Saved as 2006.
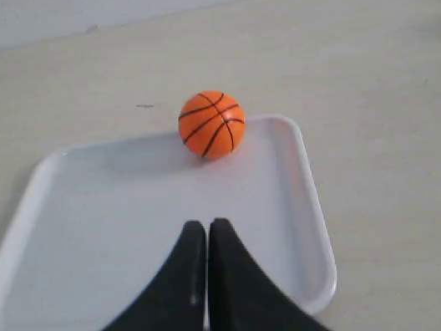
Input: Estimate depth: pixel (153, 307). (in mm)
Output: 76 millimeters
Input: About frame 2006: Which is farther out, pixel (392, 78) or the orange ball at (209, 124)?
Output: pixel (392, 78)
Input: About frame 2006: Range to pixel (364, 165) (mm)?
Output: 350 millimeters
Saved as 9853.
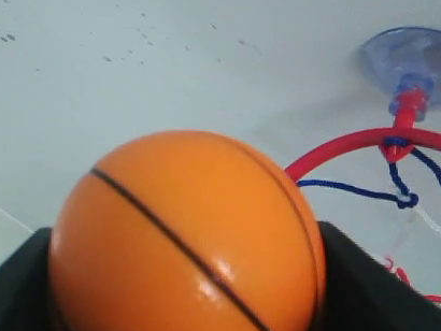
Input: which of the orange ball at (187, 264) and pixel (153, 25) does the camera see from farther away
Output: pixel (153, 25)
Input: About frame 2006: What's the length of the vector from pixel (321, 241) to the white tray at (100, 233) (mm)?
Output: 180 millimeters
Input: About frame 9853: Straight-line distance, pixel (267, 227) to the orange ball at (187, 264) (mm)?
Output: 16 millimeters
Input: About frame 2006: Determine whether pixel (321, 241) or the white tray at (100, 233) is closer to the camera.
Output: pixel (321, 241)
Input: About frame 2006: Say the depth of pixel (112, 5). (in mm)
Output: 628 millimeters
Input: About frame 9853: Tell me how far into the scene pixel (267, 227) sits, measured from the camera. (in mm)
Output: 97 millimeters
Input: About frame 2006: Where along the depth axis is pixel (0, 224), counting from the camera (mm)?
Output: 380 millimeters
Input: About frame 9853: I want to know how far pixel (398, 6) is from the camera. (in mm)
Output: 167 millimeters
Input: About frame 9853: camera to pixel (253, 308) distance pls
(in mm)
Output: 92 millimeters
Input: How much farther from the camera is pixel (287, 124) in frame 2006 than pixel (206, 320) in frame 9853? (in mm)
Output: 304 millimeters
